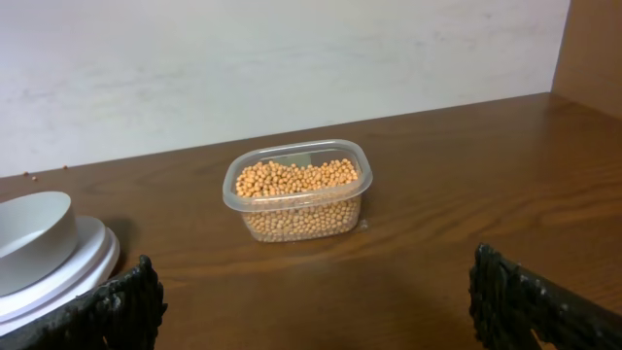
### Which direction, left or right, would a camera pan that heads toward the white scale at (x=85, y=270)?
left

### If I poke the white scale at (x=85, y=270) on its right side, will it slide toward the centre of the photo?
no

